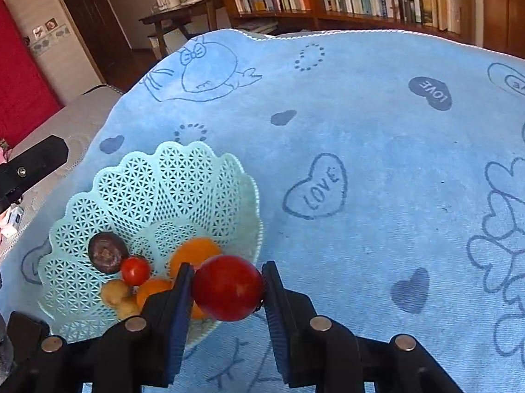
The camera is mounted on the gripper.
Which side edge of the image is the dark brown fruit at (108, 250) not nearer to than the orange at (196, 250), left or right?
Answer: right
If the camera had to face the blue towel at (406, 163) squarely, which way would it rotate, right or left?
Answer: right
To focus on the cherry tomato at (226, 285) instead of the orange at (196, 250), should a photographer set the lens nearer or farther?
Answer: nearer
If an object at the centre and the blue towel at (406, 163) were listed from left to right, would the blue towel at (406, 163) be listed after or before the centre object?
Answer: after
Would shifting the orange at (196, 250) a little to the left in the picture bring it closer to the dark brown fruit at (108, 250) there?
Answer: yes
